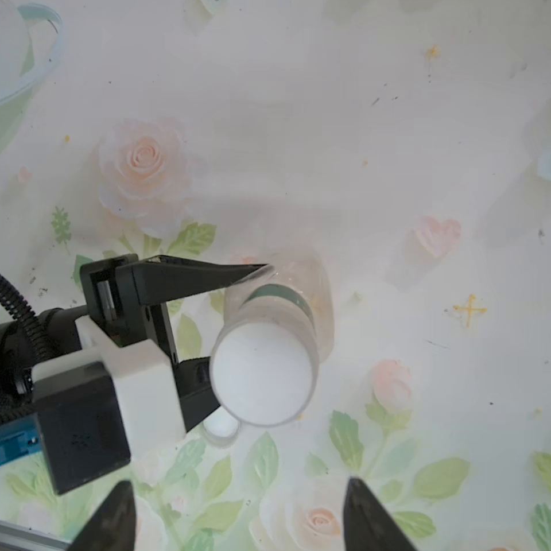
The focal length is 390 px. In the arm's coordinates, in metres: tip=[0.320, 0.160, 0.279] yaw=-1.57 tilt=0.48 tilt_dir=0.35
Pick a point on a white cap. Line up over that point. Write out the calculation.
White cap: at (263, 375)
Where the gripper would land: (262, 424)
Gap right in the image: about 0.000 m
Gap up in the image: about 0.016 m
Image right, in the arm's axes = (cos(yaw), sin(yaw)) = (cos(-1.57), sin(-1.57)) = (0.001, -1.000)
Image up, in the arm's axes = (-sin(yaw), cos(yaw)) = (1.000, 0.001)
Move = gap right * image right + gap up * image up = 0.000 * (0.001, -1.000) + 0.016 * (1.000, 0.001) = (0.016, 0.000) m
Goal = tip + move = (0.320, 0.160) + (0.016, 0.000) = (0.336, 0.160) m
Distance to move = sqrt(0.016^2 + 0.000^2) = 0.016 m
Lined up before moving (within 0.02 m)? 0.016 < 0.02, so yes
